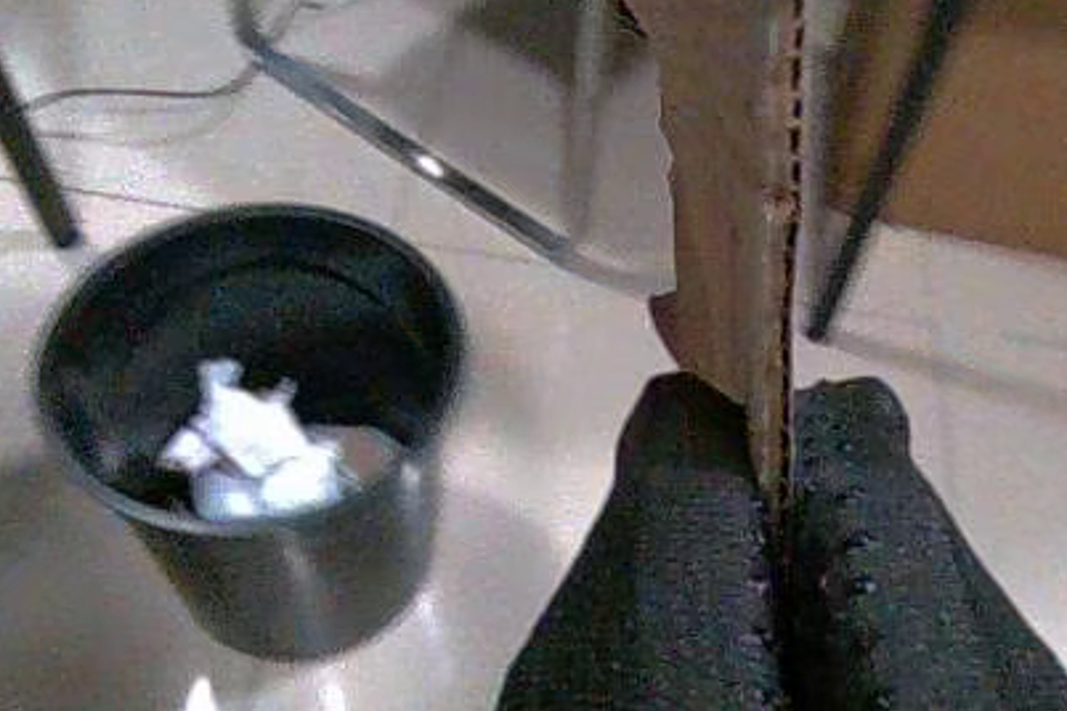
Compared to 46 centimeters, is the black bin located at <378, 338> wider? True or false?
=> False.
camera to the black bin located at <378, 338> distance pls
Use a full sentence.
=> The estimated depth of the black bin located at <378, 338> from the camera is 30.6 inches.
